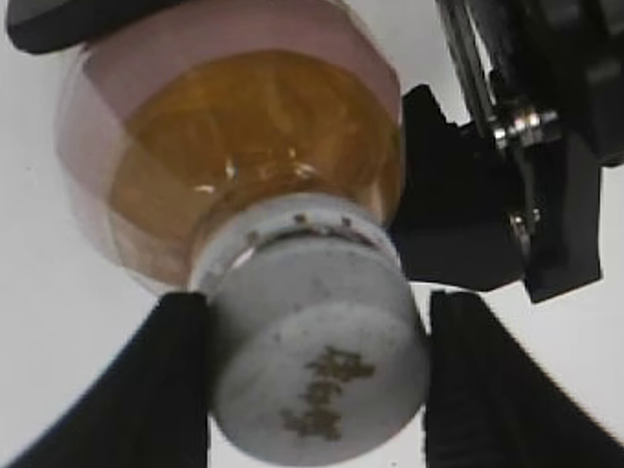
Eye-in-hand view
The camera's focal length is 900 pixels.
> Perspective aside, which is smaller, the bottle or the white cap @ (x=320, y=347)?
The white cap.
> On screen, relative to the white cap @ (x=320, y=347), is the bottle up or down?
Up.
